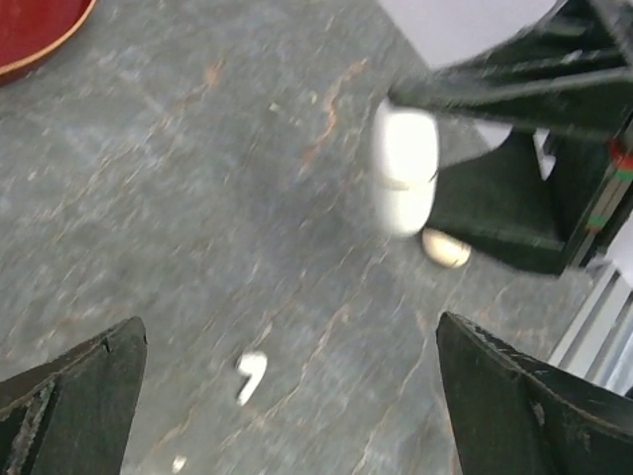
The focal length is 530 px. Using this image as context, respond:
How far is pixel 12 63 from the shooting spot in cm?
33.6

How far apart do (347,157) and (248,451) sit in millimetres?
262

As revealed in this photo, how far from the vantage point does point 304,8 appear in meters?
0.526

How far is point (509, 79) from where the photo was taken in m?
0.196

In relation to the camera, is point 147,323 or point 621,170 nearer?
point 621,170

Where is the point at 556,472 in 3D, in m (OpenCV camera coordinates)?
(0.038, 0.038, 0.082)

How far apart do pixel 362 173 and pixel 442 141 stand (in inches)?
5.04

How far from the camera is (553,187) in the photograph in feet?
0.769

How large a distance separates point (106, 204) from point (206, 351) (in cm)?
11.4

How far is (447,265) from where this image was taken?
460 millimetres

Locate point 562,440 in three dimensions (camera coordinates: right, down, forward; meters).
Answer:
(0.038, 0.032, 0.081)

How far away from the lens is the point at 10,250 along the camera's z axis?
0.289 metres

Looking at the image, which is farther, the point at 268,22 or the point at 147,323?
the point at 268,22

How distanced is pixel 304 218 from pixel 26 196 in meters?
0.194

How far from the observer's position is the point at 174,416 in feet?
0.970

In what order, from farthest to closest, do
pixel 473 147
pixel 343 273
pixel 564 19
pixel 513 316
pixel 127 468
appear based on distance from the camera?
pixel 473 147 > pixel 513 316 > pixel 343 273 > pixel 127 468 > pixel 564 19

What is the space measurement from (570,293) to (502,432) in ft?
1.638

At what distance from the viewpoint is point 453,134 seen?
0.561 meters

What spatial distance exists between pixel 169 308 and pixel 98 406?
21.8 cm

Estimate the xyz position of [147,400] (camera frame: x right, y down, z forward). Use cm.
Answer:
(-9.7, 9.4, 29.2)

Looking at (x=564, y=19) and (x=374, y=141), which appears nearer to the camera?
(x=374, y=141)

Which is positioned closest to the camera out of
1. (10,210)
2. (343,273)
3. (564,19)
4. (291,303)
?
(564,19)

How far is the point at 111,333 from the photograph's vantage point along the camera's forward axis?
12.8 cm
